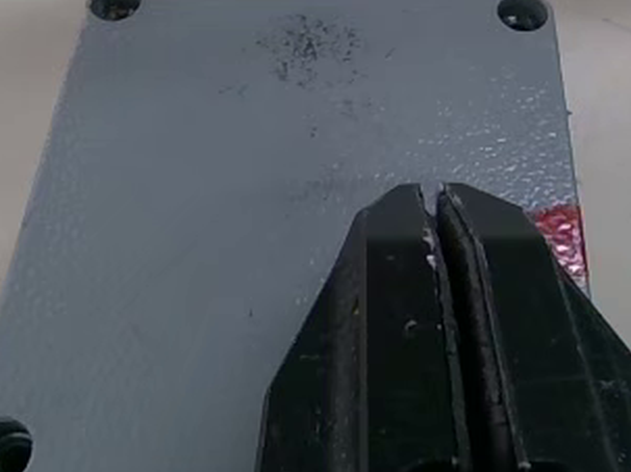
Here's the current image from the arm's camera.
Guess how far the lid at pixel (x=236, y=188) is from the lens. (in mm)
106 millimetres or so.
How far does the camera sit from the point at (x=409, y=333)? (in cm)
The depth is 7.0 centimetres.
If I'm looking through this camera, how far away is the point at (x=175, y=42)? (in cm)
11.8 centimetres from the camera.
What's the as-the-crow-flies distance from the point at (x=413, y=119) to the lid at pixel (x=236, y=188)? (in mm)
It's about 26 millimetres.
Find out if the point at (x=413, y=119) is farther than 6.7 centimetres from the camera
yes
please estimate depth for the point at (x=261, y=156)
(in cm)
Maybe 10.9 centimetres.
